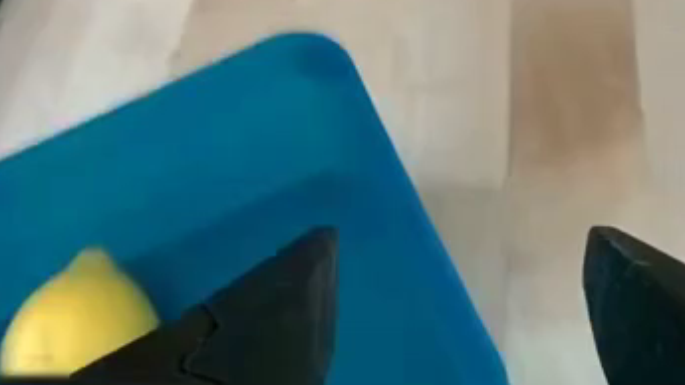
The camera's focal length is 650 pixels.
Let me know the depth of the lemon seen at (76,316). [millimeters] Leave out the unit. 194
Tell me whether the point at (100,320) is closer to the camera than the point at (245,32). Yes
Compute the depth of the point at (8,322) in camera coordinates. [millimeters] Leave out the unit. 242
Not the pixel distance, the real one: how far is the lemon seen at (76,316) from the point at (245,32) in millimeters? Leave out the unit. 135
The point at (276,173) vs the point at (102,60), which is nearer the lens? point at (276,173)
Find the depth of the point at (535,26). [millimeters] Leave out the unit. 242
